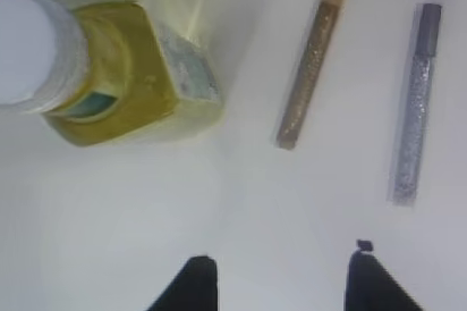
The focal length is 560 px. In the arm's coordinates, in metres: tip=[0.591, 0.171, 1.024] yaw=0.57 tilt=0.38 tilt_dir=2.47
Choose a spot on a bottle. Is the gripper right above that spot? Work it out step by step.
Bottle: at (107, 74)
Where the gripper would land: (322, 190)
Error right in the picture ~ -0.076 m
Error up in the picture ~ 0.058 m
Picture right, in the arm's axes = (cos(yaw), sin(yaw)) = (cos(0.57), sin(0.57)) = (0.842, 0.540)
Picture up, in the arm's axes = (-sin(yaw), cos(yaw)) = (-0.540, 0.842)
Move = error right * picture right + error up * picture up = -0.076 * (0.842, 0.540) + 0.058 * (-0.540, 0.842) = (-0.095, 0.008) m
New position = tip + move = (0.591, 0.171) + (-0.095, 0.008) = (0.496, 0.179) m
Length of the move = sqrt((-0.095)**2 + 0.008**2) = 0.095 m
Lined up (within 0.02 m)? 0.095 >= 0.02, so no
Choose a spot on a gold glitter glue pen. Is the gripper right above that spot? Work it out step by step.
Gold glitter glue pen: at (329, 9)
Where the gripper would land: (322, 190)
Error right in the picture ~ 0.003 m
Error up in the picture ~ 0.118 m
Picture right, in the arm's axes = (cos(yaw), sin(yaw)) = (cos(0.57), sin(0.57)) = (0.842, 0.540)
Picture up, in the arm's axes = (-sin(yaw), cos(yaw)) = (-0.540, 0.842)
Move = error right * picture right + error up * picture up = 0.003 * (0.842, 0.540) + 0.118 * (-0.540, 0.842) = (-0.061, 0.101) m
New position = tip + move = (0.591, 0.171) + (-0.061, 0.101) = (0.530, 0.272) m
Length of the move = sqrt((-0.061)**2 + 0.101**2) = 0.118 m
Lined up (within 0.02 m)? 0.118 >= 0.02, so no
